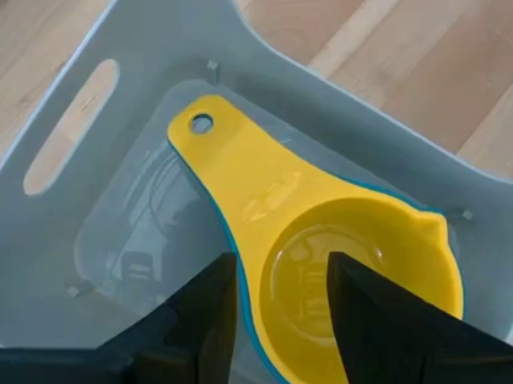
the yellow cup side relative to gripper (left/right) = right
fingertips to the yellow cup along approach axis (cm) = 4.2
